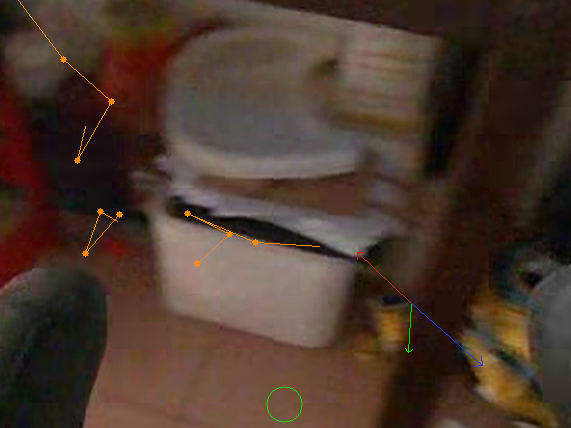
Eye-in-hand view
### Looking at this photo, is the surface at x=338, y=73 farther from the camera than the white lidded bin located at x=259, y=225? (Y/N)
Y.

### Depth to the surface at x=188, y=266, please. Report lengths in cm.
102.0 cm.

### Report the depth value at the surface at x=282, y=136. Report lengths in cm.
103.1 cm.

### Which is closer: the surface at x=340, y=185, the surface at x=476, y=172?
The surface at x=476, y=172.

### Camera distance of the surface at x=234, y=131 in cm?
103.6 cm.

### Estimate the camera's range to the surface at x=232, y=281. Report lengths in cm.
101.4 cm.

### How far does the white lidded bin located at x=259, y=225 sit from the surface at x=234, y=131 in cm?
17.0 cm.

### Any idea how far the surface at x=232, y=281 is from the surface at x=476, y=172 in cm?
49.7 cm.

